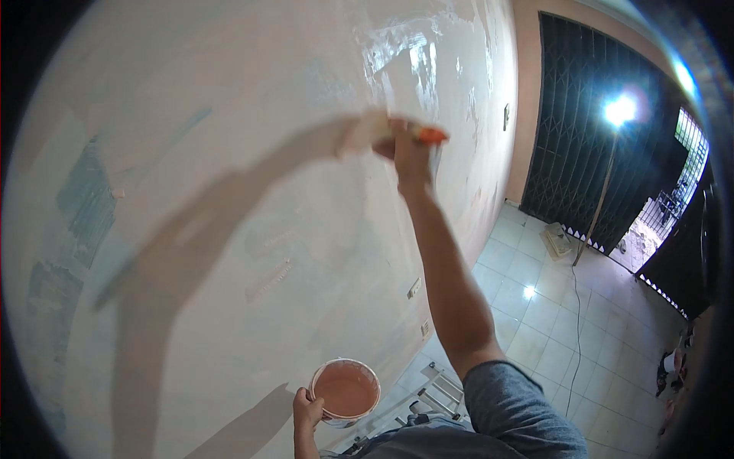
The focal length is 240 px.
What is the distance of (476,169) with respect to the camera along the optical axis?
112.8 centimetres

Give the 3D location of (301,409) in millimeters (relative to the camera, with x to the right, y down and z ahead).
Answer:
(-135, 376, 427)

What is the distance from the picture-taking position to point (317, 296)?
1.726ft

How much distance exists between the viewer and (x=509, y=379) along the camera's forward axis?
0.658 feet

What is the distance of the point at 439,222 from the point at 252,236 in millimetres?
275

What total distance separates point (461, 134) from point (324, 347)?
918 millimetres

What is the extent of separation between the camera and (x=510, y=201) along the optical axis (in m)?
2.700

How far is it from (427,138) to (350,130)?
0.556 feet

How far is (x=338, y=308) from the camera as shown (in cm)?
62.0

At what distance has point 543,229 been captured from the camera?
232.2 cm

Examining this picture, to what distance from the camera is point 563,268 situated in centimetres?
191.9

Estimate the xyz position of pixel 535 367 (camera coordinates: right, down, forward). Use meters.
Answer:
(1.740, 1.229, 1.615)

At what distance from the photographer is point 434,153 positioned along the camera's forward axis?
0.289m

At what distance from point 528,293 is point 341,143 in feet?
8.898

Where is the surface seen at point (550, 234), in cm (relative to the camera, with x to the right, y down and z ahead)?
(232.7, -10.9, 219.2)

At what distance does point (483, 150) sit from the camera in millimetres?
1110
